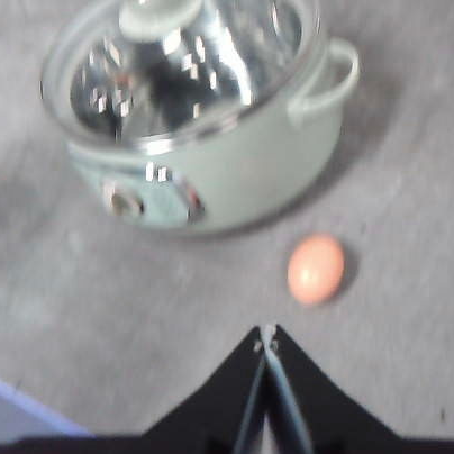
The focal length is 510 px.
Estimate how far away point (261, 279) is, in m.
0.44
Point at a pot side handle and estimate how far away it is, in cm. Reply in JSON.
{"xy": [305, 107], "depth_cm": 36.7}
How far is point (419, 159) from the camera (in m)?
0.46
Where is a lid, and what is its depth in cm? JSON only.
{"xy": [121, 56], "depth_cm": 49.1}
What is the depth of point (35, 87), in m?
0.67
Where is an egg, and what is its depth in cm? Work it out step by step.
Pixel: (317, 262)
Endpoints: (316, 235), (316, 303)
Apparent size = 303 - 235 = 68 px
Real size ≈ 5.5 cm
Depth = focal length · real size / apparent size = 510 · 5.5 / 68 = 41.2 cm
